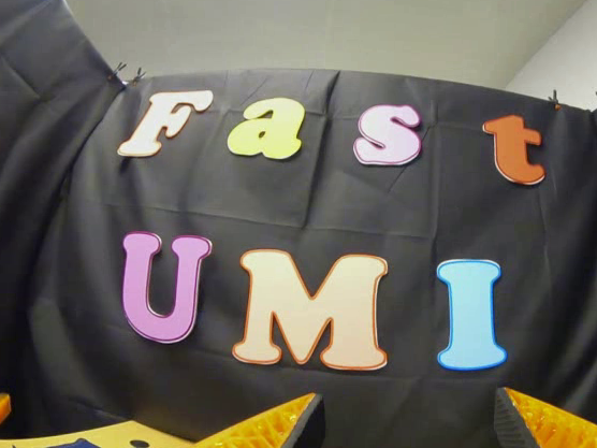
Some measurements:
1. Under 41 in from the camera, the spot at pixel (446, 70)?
no
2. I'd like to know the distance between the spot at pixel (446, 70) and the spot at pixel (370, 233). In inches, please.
79.5 in
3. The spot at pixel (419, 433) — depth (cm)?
60.5 cm
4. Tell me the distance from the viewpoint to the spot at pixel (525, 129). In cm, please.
81.3 cm
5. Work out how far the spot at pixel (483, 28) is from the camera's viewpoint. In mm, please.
1592 mm
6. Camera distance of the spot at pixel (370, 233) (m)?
0.785 m
